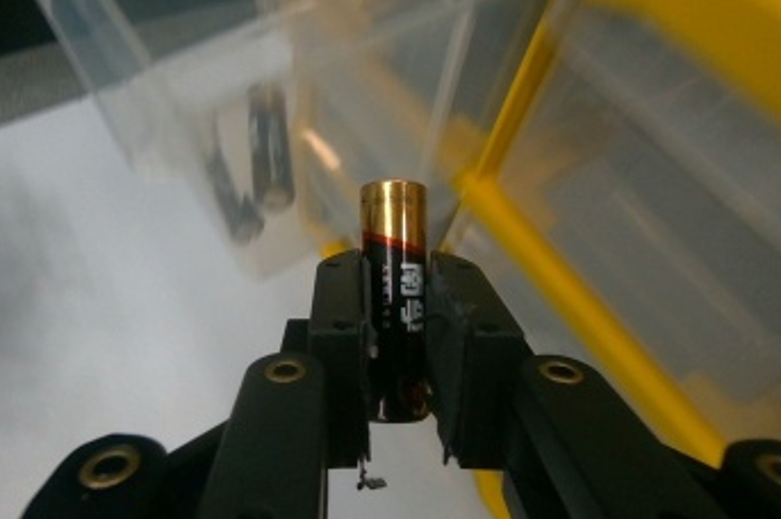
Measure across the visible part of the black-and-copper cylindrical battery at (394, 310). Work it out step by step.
True size ≈ 4.6 cm
Opposite edges: (392, 180), (397, 422)
Size in the image = sqrt((397 - 392)^2 + (422 - 180)^2) = 242 px
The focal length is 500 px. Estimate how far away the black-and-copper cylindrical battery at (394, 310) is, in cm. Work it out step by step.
Distance from the camera = focal length * true size / size in the image = 500 * 4.6 / 242 = 9.5 cm
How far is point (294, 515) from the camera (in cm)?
4.7
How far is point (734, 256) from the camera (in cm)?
11.4
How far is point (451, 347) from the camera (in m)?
0.079
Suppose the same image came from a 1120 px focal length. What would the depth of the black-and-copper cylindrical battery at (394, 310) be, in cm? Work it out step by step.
Distance from the camera = focal length * true size / size in the image = 1120 * 4.6 / 242 = 21.3 cm
